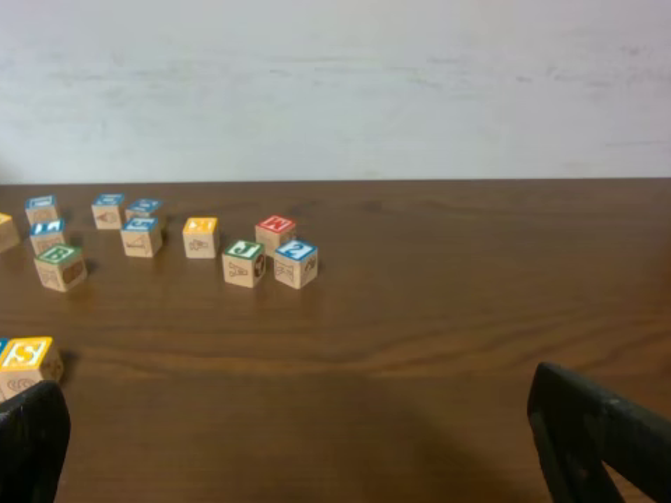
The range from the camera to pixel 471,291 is 41.8 cm.
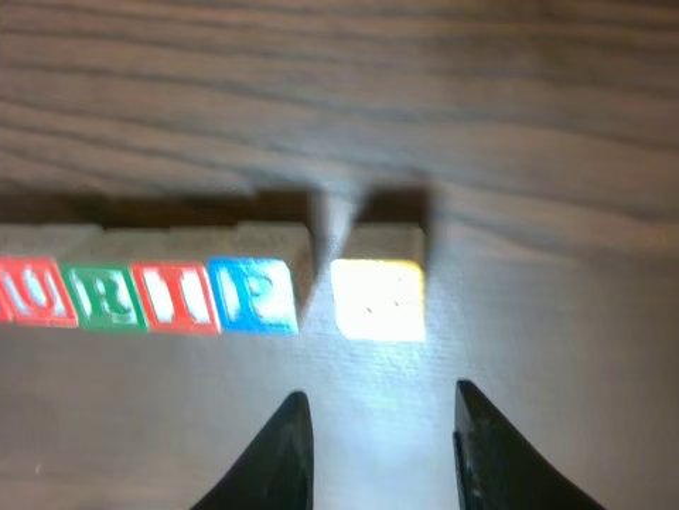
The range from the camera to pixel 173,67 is 16.5 cm.
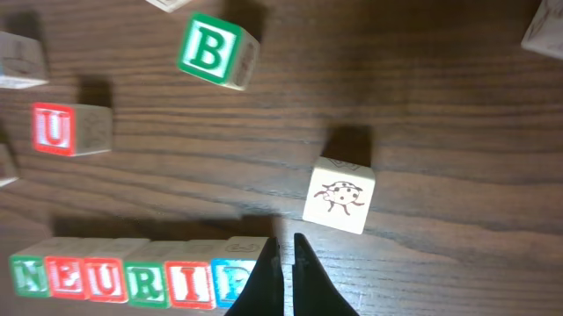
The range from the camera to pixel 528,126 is 14.4 cm.
